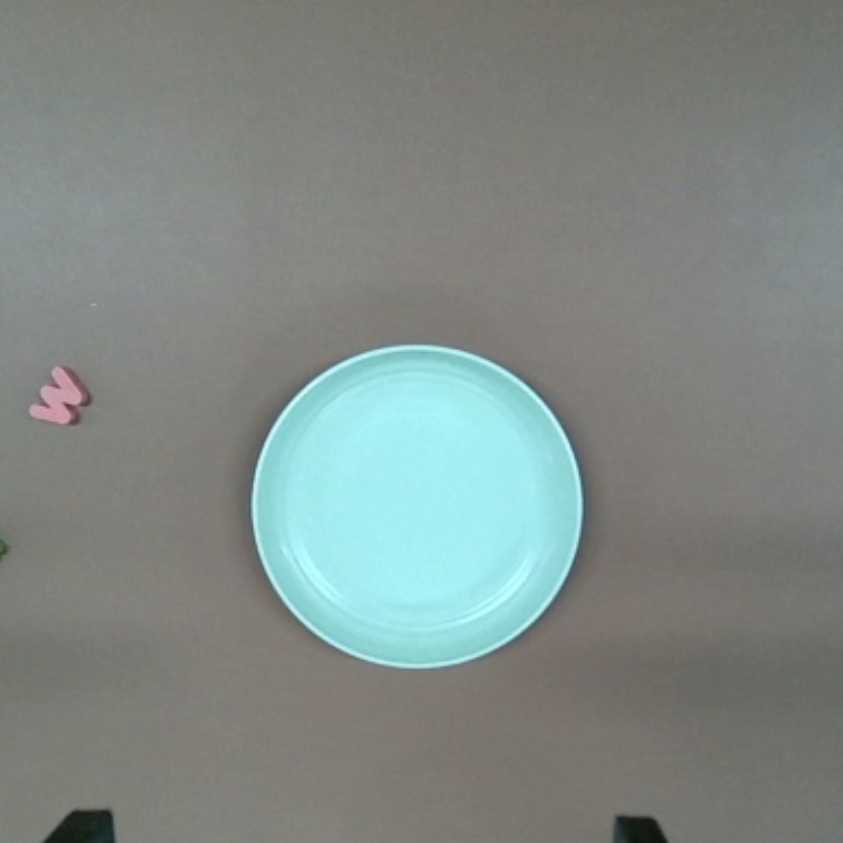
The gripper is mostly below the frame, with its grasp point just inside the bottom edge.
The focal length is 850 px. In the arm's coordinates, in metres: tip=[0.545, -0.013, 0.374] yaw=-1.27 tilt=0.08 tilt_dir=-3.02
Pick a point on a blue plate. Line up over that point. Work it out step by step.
Blue plate: pixel (418, 481)
Going straight down, the gripper lands at: (411, 511)
Gap right in the picture: about 0.005 m
Gap up in the picture: about 0.018 m
Picture right, in the arm's axes = (cos(yaw), sin(yaw)) = (cos(-1.27), sin(-1.27)) = (0.296, -0.955)
Picture up, in the arm's axes = (-sin(yaw), cos(yaw)) = (0.955, 0.296)
Move = gap right * picture right + gap up * picture up = 0.005 * (0.296, -0.955) + 0.018 * (0.955, 0.296) = (0.019, 0.001) m
New position = tip + move = (0.545, -0.013) + (0.019, 0.001) = (0.564, -0.012) m
Length of the move = sqrt(0.019^2 + 0.001^2) = 0.019 m
Lined up before the move (within 0.02 m)? 0.019 < 0.02, so yes
